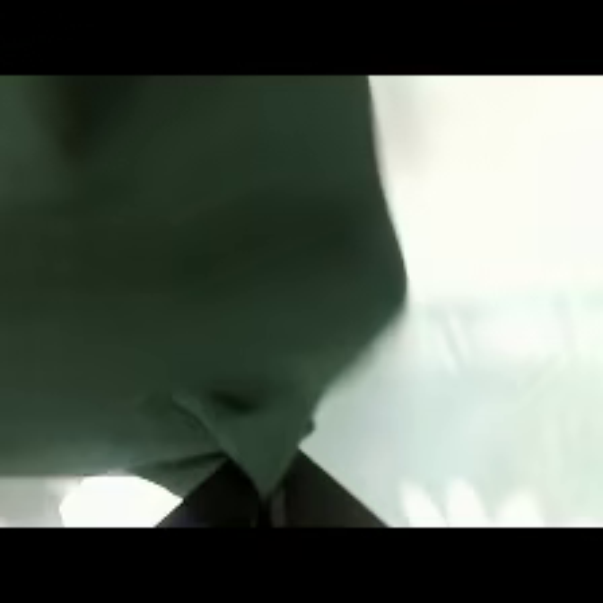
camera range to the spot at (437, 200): 19.4 centimeters
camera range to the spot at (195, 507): 14.0 centimeters
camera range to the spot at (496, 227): 19.1 centimeters
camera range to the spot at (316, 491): 14.9 centimeters
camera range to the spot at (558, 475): 22.0 centimeters
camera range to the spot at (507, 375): 21.2 centimeters
